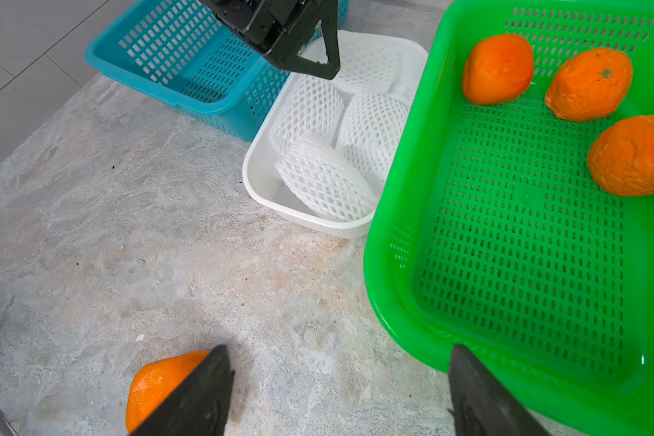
(1) am i left of the green basket at (602, 297)
Solution: yes
(2) need to line the fingers up with the bare orange at (498, 73), which way, left or right?
Solution: right
(3) Quick check: fingertips to the green basket at (602, 297), along the approach axis, how far? (Unit: cm)
Solution: about 13.7 centimeters
(4) Can you tell how far the bare orange at (498, 73) is from the camera? (Unit: cm)
Solution: about 32.3 centimeters
